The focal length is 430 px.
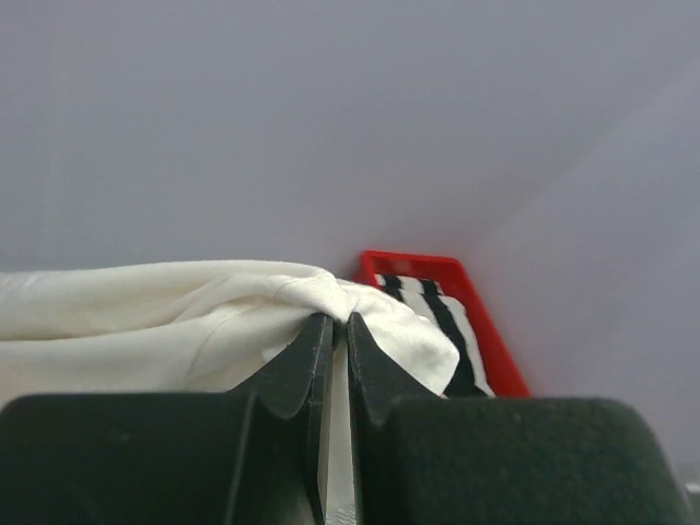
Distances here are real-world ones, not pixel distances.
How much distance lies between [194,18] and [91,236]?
33.3cm

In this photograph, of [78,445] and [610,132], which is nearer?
[78,445]

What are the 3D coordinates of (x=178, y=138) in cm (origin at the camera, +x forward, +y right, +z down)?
(51.4, -19.6, -15.4)

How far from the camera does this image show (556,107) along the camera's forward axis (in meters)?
0.743

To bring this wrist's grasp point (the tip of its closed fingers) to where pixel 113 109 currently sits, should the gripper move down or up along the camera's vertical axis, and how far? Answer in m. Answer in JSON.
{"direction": "up", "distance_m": 0.185}

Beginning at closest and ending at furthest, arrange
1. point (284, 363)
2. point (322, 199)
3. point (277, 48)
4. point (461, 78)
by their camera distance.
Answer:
point (284, 363) < point (277, 48) < point (461, 78) < point (322, 199)

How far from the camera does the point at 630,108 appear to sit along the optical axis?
0.737m

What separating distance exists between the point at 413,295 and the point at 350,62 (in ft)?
1.560

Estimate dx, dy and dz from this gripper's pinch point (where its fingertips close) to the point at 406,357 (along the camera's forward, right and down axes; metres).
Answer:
(0.005, 0.025, 0.015)

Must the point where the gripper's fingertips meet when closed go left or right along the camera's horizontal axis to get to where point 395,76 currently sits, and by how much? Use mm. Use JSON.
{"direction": "right", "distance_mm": 72}

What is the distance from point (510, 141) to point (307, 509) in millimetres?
817

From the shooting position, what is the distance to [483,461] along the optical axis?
1.21 inches

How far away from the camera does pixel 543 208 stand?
850 millimetres

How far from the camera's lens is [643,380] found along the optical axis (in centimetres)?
70.5

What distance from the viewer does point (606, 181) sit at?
0.761m

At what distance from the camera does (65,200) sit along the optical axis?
0.524m

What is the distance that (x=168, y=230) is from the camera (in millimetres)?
632

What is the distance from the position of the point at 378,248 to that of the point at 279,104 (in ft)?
1.443

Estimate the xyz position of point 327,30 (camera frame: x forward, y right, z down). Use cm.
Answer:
(47.3, -1.5, -26.2)

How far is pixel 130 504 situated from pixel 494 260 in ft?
3.170

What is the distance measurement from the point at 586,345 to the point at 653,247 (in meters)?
0.201

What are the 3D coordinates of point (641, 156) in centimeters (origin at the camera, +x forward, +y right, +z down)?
(72.0, 51.0, -18.6)

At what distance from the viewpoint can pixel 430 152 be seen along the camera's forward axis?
717 millimetres

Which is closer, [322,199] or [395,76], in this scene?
[395,76]

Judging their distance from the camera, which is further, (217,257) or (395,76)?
(217,257)

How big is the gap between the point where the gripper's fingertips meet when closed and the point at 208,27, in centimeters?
39.8

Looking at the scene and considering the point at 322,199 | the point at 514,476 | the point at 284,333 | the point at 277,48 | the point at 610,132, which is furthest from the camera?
the point at 610,132
